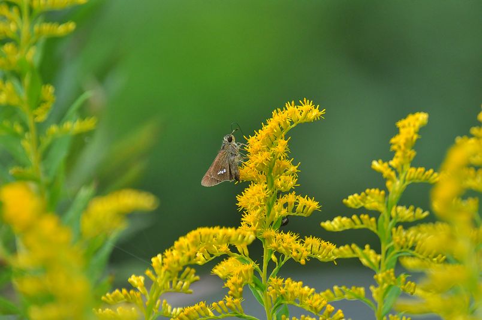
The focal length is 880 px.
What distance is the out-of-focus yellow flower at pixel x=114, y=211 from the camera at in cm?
About 22.9cm from the camera.
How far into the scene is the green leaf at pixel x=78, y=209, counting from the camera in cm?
That's 34.3cm.
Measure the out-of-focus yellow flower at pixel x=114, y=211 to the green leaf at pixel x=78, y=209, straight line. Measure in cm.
Just about 11.8cm.
